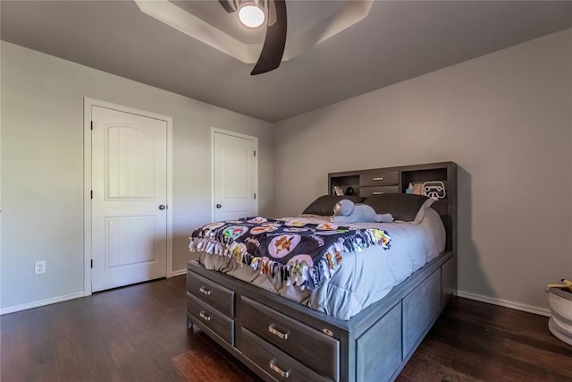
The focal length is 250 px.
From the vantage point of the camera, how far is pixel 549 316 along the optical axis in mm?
2119

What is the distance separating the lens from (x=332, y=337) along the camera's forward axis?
106 centimetres

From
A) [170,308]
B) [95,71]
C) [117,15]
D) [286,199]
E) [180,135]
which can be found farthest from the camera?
[286,199]

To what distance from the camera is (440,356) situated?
63.4 inches

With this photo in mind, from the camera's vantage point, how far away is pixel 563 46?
6.88 ft

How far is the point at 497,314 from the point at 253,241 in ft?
7.52

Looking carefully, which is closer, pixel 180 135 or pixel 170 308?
pixel 170 308

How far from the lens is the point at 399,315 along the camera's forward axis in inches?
54.5

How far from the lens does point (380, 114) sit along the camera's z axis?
127 inches

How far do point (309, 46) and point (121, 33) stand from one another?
164 centimetres

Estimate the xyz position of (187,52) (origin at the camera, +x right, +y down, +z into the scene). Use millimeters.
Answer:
(-952, -1335, 2414)

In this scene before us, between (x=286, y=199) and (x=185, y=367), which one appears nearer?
(x=185, y=367)

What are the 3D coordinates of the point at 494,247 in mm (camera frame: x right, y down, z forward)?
(2003, 541, 2404)

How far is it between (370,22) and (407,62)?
31.7 inches

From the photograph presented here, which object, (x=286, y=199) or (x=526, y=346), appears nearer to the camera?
(x=526, y=346)

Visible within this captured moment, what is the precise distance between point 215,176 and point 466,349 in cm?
336

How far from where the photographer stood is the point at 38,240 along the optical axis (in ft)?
7.89

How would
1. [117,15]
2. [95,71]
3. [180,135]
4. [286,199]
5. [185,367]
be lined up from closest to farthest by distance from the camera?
1. [185,367]
2. [117,15]
3. [95,71]
4. [180,135]
5. [286,199]

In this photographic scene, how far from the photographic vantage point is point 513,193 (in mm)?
2307

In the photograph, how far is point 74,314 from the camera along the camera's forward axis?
7.25 feet

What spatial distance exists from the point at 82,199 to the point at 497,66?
4370 millimetres

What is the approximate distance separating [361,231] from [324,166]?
2.56 meters

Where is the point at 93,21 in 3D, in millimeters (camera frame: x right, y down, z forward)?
(-1549, -1365, 2014)
